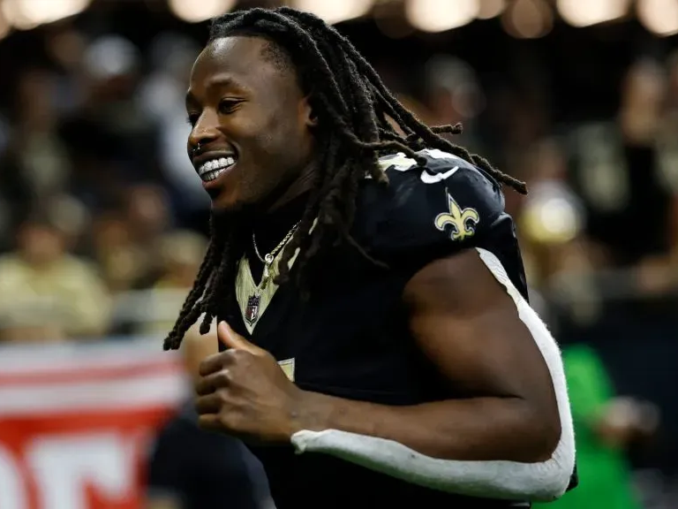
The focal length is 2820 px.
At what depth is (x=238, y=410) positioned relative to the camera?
467 centimetres

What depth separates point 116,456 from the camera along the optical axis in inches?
535

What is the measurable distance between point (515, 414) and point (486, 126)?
58.7 feet

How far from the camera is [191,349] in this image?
35.8ft

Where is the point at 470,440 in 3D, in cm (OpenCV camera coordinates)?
(22, 31, 471)

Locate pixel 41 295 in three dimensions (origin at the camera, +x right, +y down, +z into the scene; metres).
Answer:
(-1.60, 0.22, 15.16)

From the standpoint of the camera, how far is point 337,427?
475cm

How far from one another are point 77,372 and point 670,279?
380 cm

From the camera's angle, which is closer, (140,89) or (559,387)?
(559,387)

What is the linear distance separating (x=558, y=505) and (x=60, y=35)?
9.21 m

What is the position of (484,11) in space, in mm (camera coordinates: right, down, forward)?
(1408, -2359, 27385)

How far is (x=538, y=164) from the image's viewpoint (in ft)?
60.7

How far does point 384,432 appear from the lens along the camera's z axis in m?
4.76

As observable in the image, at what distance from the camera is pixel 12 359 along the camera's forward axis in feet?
44.5

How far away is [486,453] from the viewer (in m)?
4.73

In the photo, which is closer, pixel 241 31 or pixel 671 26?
pixel 241 31

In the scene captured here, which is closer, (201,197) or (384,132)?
(384,132)

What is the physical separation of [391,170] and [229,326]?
416mm

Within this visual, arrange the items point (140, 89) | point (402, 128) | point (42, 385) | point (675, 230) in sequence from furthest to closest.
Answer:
point (140, 89) > point (675, 230) > point (42, 385) > point (402, 128)

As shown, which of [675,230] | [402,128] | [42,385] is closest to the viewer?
[402,128]

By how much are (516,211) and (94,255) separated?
2731mm

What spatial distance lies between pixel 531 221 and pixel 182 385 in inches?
157

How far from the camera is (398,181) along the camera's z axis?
507cm
